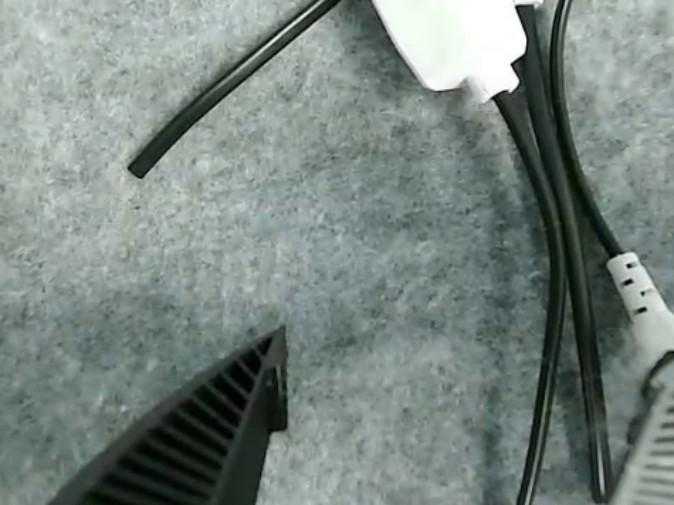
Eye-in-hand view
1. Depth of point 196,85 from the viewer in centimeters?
17.9 centimetres
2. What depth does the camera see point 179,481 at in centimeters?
9.0 centimetres
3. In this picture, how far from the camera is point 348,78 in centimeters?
17.7 centimetres
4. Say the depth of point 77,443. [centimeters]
16.7 centimetres
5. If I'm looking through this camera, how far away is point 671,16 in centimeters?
17.3 centimetres
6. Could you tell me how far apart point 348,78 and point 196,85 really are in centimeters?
4.3 centimetres
